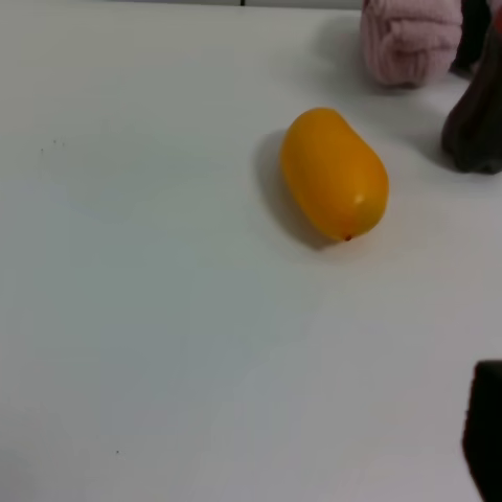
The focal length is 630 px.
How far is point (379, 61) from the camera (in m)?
0.543
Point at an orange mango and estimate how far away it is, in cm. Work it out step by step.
Location: (335, 173)
Endpoints: (297, 204), (367, 145)
Span in pixels = sqrt((367 - 297)**2 + (204 - 145)**2) = 92 px
True span ~ 6.3 cm
Distance from the camera = focal length * true span / span in pixels = 630 * 6.3 / 92 = 43.1 cm
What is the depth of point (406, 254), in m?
0.461
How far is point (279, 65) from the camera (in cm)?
58.6
